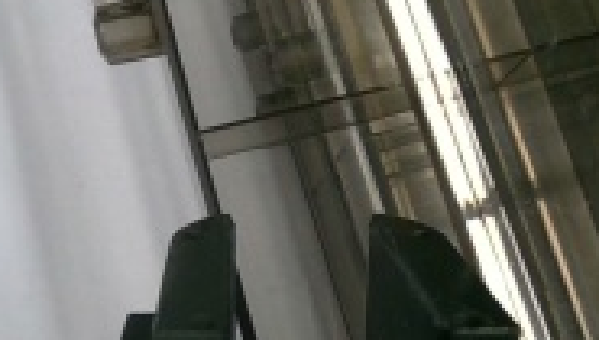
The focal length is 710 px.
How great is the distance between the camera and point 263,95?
0.215 meters

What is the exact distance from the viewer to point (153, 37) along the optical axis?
0.132 metres

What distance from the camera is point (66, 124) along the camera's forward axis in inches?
8.40

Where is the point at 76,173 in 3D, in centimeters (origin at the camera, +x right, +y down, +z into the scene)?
(-6.8, 0.1, 21.0)

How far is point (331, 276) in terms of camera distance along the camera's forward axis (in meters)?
0.212

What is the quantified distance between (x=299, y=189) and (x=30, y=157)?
0.083m

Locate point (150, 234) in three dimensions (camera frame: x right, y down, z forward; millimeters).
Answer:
(-45, 20, 209)

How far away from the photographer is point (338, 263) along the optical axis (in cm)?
21.2

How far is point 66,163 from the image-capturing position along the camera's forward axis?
210mm

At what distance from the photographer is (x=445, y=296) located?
80 millimetres

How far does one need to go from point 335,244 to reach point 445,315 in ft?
0.442

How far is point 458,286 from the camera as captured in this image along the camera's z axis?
83mm

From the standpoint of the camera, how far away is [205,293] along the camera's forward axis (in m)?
0.081

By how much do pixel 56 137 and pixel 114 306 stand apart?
55mm

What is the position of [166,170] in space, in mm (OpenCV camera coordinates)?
(-41, 0, 214)
